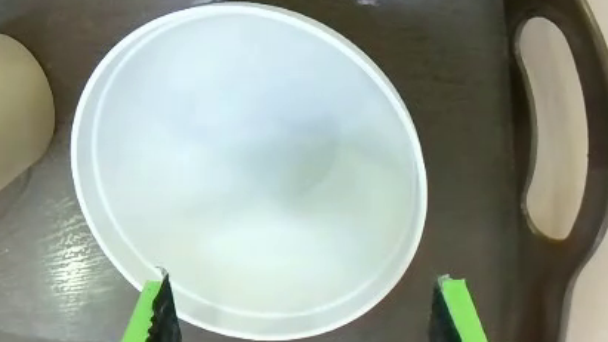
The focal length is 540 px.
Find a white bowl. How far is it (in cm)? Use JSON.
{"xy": [246, 151], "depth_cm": 21.2}
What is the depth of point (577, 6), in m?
0.147
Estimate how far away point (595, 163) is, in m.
0.160
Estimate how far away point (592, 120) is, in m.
0.156
